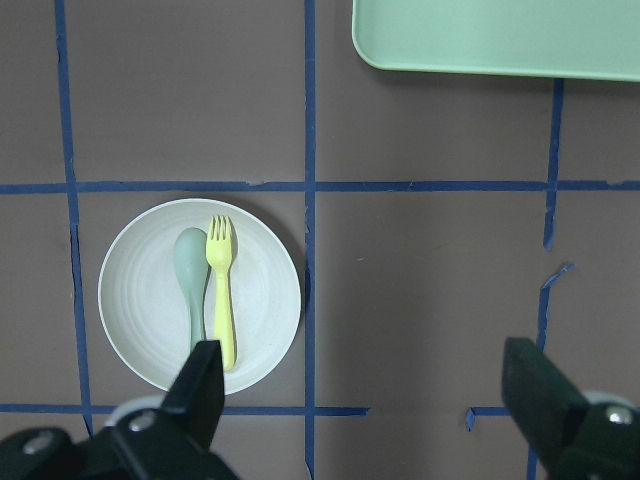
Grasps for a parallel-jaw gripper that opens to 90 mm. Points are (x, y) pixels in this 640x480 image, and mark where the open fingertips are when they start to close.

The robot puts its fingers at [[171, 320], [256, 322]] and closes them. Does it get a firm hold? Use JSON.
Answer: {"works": true}

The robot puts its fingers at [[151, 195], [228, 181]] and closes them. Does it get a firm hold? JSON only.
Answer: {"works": false, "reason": "slips"}

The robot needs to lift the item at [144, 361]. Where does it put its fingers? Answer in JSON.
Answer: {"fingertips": [[163, 271], [246, 279]]}

